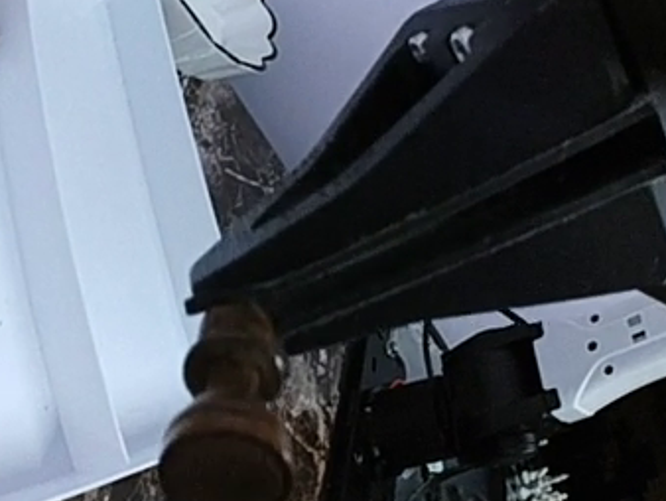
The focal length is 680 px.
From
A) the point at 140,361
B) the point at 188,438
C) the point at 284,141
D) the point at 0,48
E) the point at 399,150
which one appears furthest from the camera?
the point at 284,141

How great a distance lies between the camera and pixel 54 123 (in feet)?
1.002

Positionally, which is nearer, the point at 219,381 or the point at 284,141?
the point at 219,381

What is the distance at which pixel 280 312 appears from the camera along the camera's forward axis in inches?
4.38

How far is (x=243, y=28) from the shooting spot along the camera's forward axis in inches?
18.19

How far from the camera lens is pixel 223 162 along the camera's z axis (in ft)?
1.468

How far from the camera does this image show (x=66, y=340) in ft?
0.833

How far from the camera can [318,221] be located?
4.09 inches

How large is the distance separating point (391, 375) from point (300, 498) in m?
0.166

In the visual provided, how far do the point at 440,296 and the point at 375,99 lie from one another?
0.046 m

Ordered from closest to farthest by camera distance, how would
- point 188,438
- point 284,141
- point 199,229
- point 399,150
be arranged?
point 188,438
point 399,150
point 199,229
point 284,141

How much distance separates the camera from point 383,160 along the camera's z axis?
0.099 metres

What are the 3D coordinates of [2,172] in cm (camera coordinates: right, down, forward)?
(-14.3, -3.1, 26.7)

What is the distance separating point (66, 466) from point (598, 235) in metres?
0.227

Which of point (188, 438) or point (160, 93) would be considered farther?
point (160, 93)

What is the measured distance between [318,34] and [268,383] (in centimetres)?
48.7

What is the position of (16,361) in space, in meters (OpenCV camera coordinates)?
(-0.124, 0.047, 0.247)

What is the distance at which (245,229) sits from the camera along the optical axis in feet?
0.394

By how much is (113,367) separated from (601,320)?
0.283 meters

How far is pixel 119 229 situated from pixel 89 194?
2.4 centimetres

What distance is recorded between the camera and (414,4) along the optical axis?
51.6 cm

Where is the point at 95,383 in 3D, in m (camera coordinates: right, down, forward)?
(-0.091, 0.053, 0.248)

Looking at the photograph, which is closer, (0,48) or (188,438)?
(188,438)
